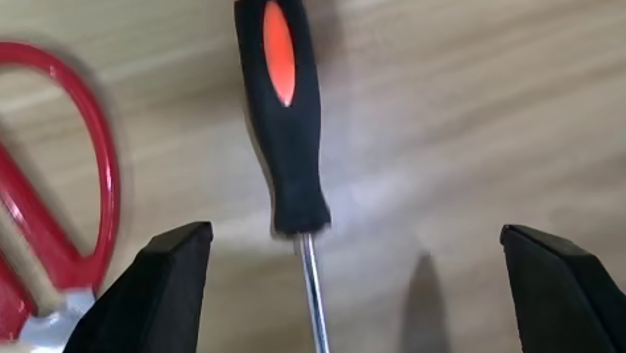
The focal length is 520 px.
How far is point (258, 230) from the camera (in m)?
0.172
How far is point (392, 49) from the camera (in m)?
0.181
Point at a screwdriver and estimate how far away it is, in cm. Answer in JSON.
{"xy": [270, 17], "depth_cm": 15.5}
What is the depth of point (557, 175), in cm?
18.0
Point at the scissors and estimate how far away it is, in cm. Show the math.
Position in the image: (77, 273)
Edge pixels: (11, 42), (11, 341)
Span in the image = 341 - 42 = 299 px
Real span ≈ 9.6 cm
Distance from the camera = focal length · real span / span in the image = 520 · 9.6 / 299 = 16.7 cm
